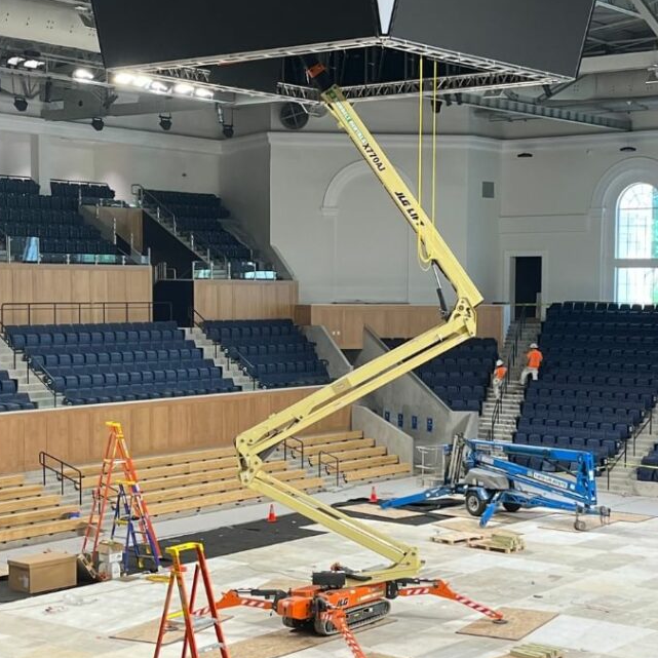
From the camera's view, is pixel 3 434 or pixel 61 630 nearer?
pixel 61 630

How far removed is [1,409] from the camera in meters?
30.3

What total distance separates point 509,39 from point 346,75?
449cm

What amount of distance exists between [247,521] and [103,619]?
8872 mm

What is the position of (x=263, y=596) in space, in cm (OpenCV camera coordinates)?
(-104, 424, 2105)

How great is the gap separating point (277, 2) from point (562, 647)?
10.6 m

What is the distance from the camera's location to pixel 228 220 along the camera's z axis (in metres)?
45.8

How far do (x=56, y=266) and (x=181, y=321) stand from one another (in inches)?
181

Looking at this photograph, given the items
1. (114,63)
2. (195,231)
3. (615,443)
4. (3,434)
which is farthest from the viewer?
(195,231)

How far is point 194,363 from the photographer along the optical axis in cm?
3738

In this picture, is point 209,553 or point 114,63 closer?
point 114,63

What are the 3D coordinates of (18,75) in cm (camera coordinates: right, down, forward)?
(-986, -807, 4194)

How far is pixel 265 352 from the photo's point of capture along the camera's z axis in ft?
131

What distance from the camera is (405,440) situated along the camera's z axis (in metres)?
38.1

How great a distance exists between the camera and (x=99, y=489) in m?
24.5

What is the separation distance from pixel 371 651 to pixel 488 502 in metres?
11.4

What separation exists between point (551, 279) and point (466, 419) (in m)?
9.14

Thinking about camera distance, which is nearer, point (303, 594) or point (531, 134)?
point (303, 594)

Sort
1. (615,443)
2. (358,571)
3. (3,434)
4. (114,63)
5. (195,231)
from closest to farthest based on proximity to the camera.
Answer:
(114,63)
(358,571)
(3,434)
(615,443)
(195,231)

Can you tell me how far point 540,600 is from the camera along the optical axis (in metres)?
23.3

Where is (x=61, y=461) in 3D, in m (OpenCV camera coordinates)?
(-6.21, 3.07, 30.83)

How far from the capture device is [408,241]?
4437 centimetres

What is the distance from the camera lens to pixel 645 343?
136ft
